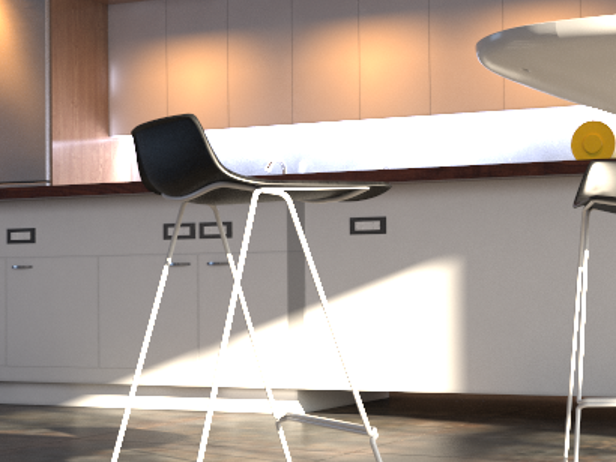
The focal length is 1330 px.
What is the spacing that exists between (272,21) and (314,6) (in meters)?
0.32

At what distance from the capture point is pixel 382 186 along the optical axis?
2.46m

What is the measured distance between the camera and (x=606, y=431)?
455 centimetres

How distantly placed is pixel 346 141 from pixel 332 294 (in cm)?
343

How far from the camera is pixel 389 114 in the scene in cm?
820

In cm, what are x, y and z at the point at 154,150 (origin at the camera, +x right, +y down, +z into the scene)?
(-27, -14, 245)

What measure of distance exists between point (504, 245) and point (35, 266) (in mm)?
2244

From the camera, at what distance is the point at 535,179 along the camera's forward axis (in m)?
4.86

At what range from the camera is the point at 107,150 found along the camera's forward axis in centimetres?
930

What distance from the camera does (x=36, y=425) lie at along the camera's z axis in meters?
5.25

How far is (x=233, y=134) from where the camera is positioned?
9.07 meters

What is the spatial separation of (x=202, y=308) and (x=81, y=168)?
3682mm

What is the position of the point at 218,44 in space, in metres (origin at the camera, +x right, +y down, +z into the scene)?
(-0.57, -1.22, 8.87)

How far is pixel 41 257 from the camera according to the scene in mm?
6069

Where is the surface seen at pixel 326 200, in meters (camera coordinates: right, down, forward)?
(0.04, -0.06, 2.58)

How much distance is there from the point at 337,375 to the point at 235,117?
12.4 ft

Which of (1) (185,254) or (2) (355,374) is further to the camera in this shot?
(1) (185,254)

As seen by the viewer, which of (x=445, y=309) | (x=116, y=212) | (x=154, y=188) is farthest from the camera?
(x=116, y=212)

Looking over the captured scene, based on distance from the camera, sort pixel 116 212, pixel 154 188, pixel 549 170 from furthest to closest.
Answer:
pixel 116 212, pixel 549 170, pixel 154 188

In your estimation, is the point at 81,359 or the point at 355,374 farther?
the point at 81,359

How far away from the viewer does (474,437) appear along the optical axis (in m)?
4.48

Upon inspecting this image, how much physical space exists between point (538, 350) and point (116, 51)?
205 inches

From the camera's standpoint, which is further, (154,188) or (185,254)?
(185,254)
